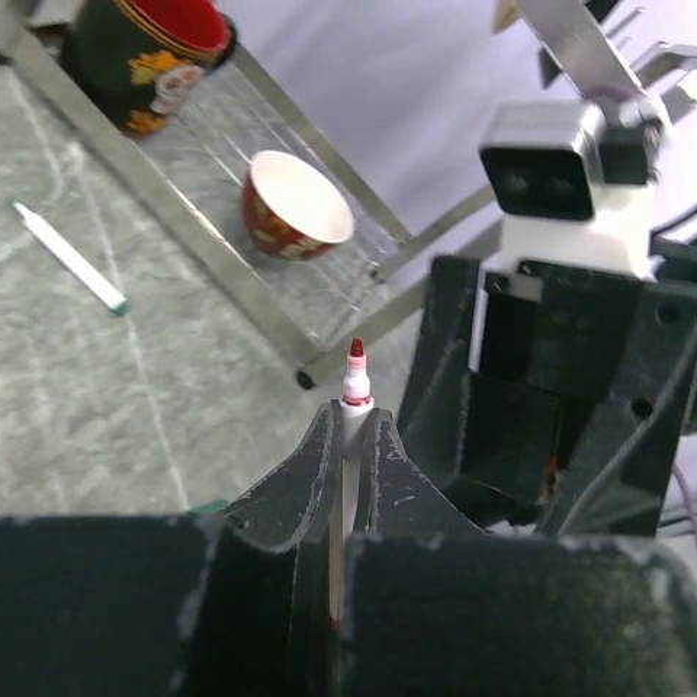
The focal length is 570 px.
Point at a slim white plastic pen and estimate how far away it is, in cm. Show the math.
Pixel: (111, 296)
Edges: (13, 202), (125, 312)
Apparent size = sqrt((125 - 13)^2 + (312 - 202)^2) = 157 px
Real size ≈ 10.9 cm
Distance from the camera = focal length * real size / apparent size = 570 * 10.9 / 157 = 39.6 cm
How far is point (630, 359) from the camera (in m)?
0.189
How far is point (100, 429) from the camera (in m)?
0.375
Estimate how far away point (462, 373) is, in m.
0.230
